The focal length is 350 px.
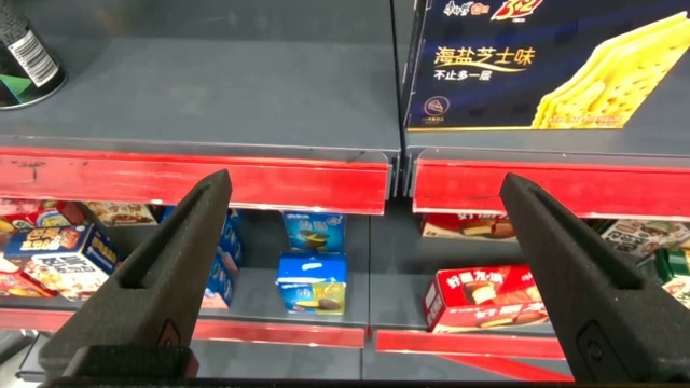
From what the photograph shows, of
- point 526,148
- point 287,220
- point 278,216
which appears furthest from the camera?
point 278,216

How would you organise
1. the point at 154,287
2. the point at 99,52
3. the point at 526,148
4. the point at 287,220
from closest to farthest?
the point at 154,287
the point at 526,148
the point at 99,52
the point at 287,220

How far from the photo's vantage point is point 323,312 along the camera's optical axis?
582mm

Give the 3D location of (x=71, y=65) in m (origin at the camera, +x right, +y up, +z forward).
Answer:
(-0.249, 0.118, 0.321)

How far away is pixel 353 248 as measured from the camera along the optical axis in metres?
0.673

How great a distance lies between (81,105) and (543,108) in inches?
14.17

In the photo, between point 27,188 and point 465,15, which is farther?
point 27,188

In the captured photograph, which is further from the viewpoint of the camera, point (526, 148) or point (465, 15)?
point (526, 148)

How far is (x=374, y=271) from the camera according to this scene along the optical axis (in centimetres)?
64.6

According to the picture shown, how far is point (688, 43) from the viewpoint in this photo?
0.204 meters

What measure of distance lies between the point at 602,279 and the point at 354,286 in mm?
569

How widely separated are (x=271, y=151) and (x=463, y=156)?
145mm

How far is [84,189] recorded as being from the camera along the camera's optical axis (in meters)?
0.271

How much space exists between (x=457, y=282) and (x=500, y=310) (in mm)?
73

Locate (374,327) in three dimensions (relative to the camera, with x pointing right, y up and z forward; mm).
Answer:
(53, -226, 595)

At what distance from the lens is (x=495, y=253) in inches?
26.02

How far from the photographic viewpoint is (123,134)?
10.50 inches

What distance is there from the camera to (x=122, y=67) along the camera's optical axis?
12.57 inches

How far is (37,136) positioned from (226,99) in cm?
14.2

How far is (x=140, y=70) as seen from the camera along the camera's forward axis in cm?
31.6

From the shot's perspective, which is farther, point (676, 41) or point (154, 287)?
point (676, 41)

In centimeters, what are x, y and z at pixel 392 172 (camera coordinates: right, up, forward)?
(3.9, 1.6, 27.8)

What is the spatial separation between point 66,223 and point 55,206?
0.126 ft
